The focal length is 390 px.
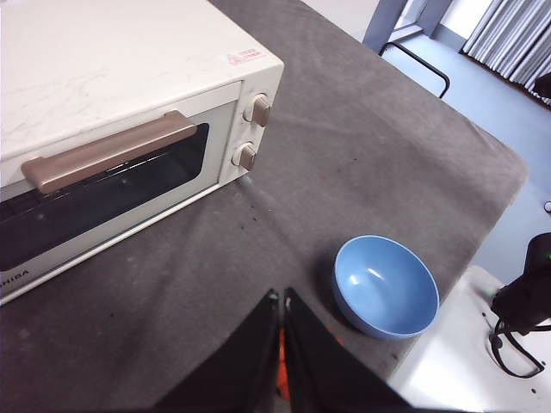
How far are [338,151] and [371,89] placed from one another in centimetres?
25.6

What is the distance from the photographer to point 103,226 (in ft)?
1.342

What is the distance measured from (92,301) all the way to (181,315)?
9.4cm

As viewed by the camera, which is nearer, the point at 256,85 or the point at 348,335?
the point at 256,85

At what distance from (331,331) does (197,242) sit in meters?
0.202

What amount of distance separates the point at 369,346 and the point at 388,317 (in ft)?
0.143

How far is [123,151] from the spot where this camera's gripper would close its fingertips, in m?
0.223

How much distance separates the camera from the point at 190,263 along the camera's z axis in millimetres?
481

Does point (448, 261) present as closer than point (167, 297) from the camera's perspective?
No

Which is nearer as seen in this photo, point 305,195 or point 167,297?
point 167,297

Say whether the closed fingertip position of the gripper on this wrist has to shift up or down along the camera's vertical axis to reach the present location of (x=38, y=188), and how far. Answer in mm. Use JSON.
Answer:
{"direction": "up", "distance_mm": 40}

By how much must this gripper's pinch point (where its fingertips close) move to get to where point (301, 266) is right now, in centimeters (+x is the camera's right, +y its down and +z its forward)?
(2.7, 5.3, 39.5)

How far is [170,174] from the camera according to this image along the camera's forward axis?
434 mm

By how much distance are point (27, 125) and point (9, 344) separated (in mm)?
225

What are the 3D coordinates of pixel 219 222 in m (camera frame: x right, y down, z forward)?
(-0.085, 0.021, 0.533)

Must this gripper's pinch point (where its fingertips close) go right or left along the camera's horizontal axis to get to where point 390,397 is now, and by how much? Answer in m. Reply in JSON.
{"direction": "right", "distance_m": 0.019}

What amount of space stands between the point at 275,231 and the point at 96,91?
299 millimetres

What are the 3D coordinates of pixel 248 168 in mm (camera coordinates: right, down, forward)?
(-45, -52, 519)

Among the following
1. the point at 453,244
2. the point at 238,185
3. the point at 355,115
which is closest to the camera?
the point at 238,185

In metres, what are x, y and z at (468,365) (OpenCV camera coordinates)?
(0.238, 0.202, 0.501)

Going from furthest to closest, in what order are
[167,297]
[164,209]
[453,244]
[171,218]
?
[453,244], [171,218], [164,209], [167,297]

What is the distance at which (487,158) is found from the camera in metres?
0.830

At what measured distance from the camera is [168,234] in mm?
498

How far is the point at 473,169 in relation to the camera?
0.791 metres

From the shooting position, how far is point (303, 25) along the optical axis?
0.986 m

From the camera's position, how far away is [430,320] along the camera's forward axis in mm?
461

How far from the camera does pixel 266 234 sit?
54.3cm
